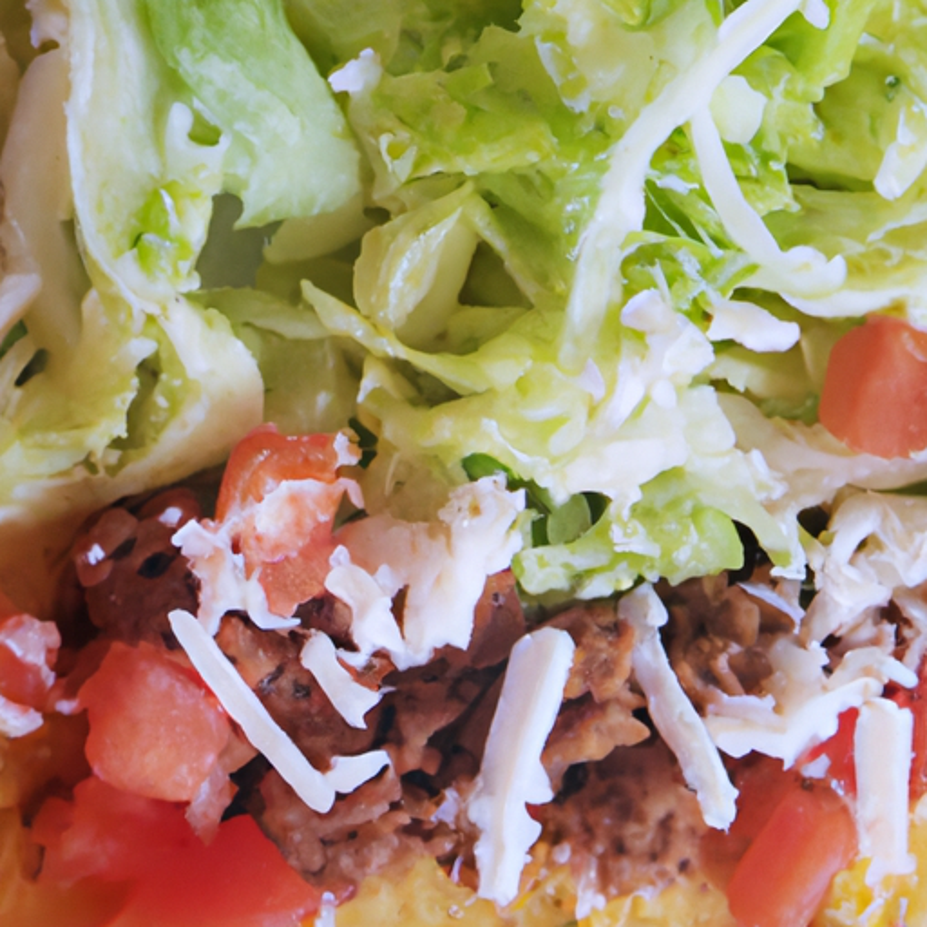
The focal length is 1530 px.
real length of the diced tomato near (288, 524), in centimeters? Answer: 1.6
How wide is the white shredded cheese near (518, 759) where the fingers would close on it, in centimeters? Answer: 0.5
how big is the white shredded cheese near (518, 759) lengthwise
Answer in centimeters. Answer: 2.4
